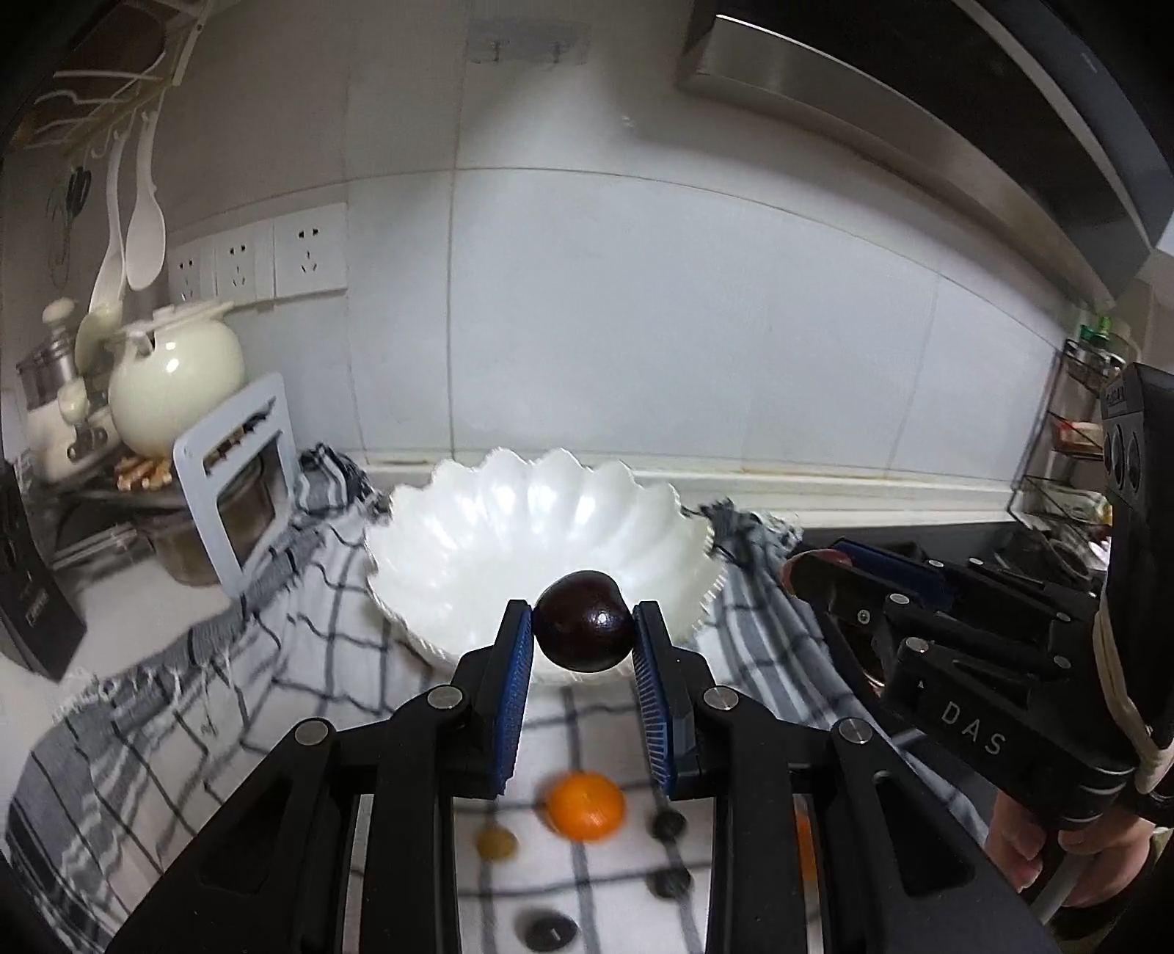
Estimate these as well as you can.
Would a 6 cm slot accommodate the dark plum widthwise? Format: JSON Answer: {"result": true}
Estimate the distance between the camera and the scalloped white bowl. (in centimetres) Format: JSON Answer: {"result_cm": 41.5}
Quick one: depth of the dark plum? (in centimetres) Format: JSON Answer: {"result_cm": 11.5}
